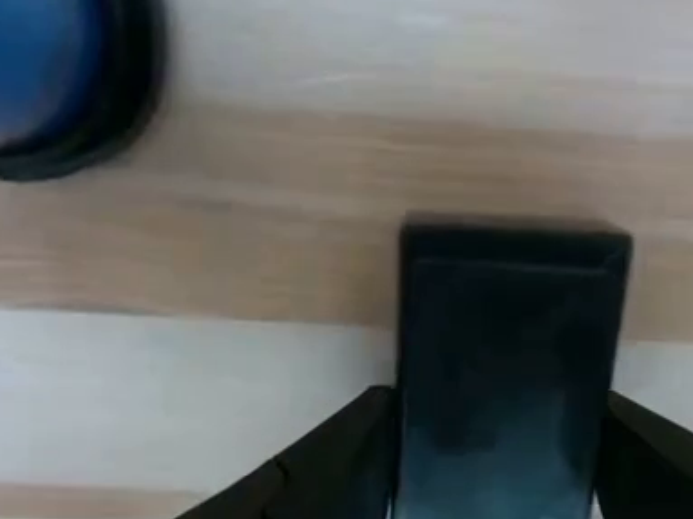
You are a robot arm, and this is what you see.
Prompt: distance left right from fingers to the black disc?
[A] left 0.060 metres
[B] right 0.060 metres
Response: A

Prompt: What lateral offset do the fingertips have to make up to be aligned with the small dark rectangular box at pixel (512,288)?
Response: Right 0.001 metres.

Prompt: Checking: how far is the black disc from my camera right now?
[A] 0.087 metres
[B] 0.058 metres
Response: A

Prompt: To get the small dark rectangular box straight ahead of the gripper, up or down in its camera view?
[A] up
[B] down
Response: A

